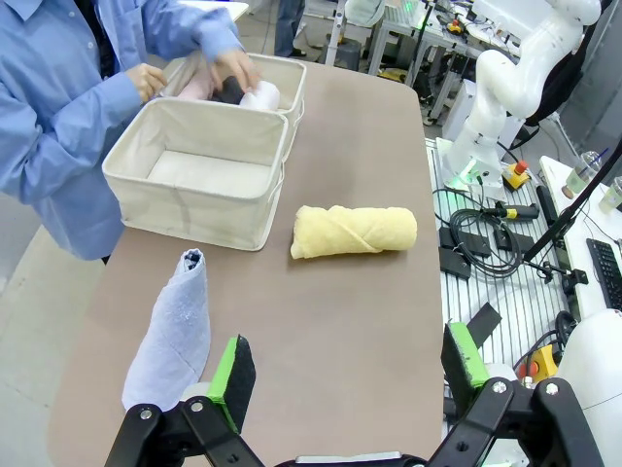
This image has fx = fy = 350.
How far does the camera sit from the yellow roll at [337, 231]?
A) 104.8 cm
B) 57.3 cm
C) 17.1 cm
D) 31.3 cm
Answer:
B
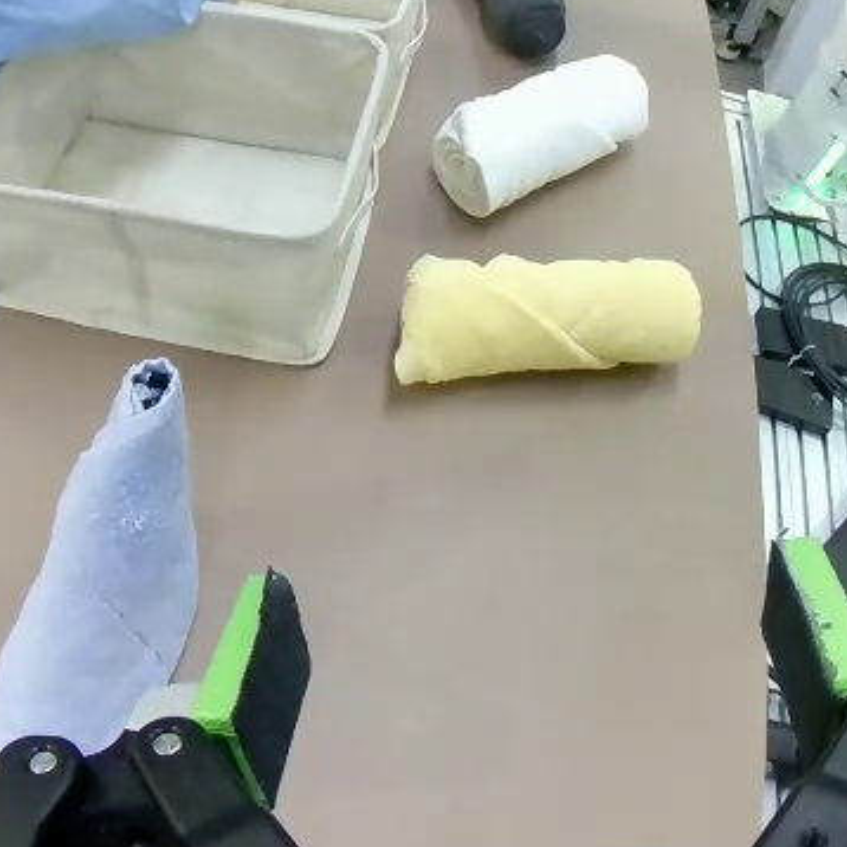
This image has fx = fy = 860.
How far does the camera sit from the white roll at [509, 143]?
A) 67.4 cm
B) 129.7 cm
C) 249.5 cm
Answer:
A
